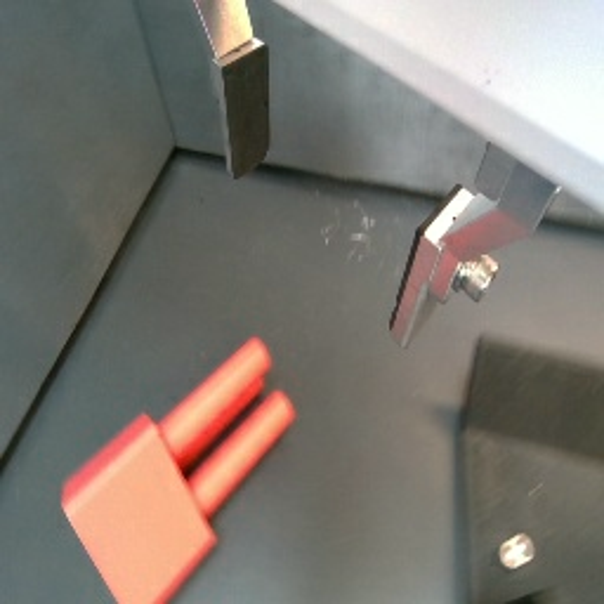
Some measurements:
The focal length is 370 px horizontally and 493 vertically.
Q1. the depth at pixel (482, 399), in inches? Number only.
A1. 8.0

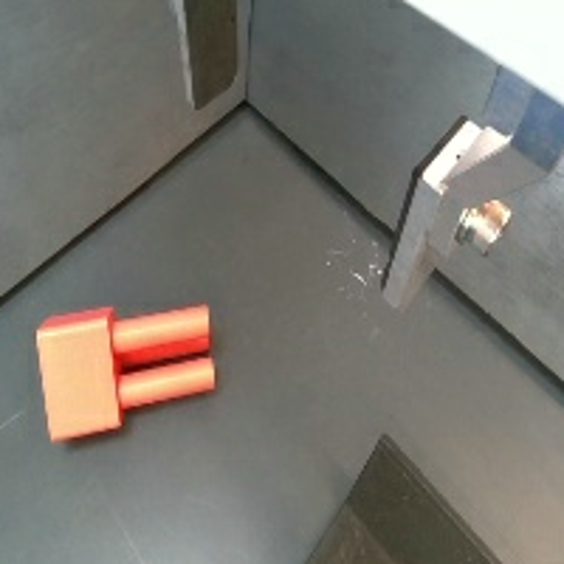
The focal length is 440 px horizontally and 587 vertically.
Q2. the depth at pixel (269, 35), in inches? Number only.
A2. 16.1

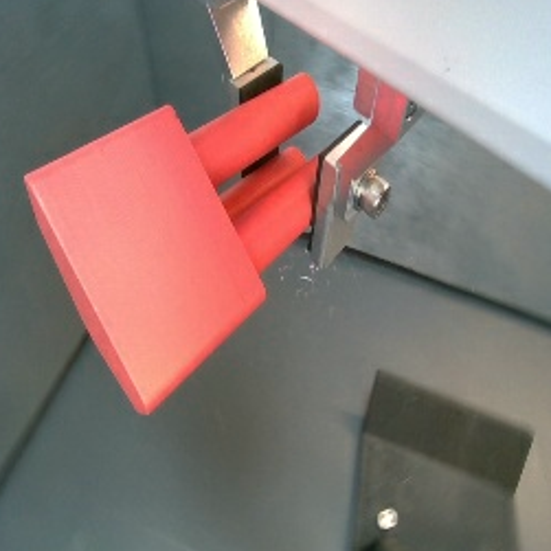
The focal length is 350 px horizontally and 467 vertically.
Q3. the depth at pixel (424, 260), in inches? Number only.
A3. 14.4

